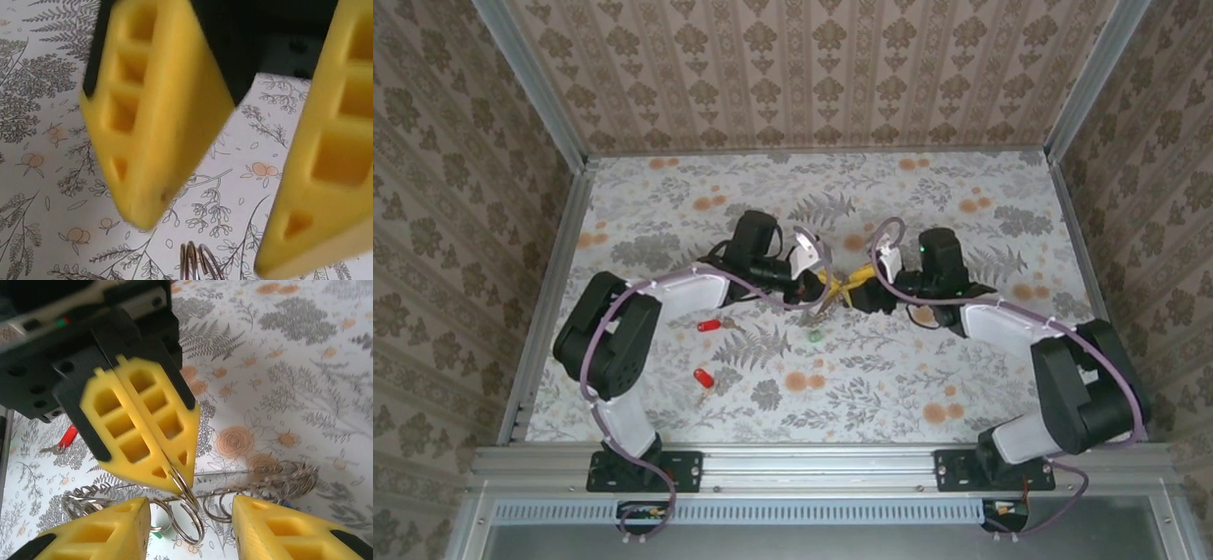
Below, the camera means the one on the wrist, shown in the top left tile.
In this image, the depth of point column 284, row 64 is roughly 14 centimeters.
From the viewpoint of this photo, point column 266, row 173 is 29 centimeters away.
Checking point column 151, row 189 against point column 355, row 263, the farther from the camera turns out to be point column 355, row 263.
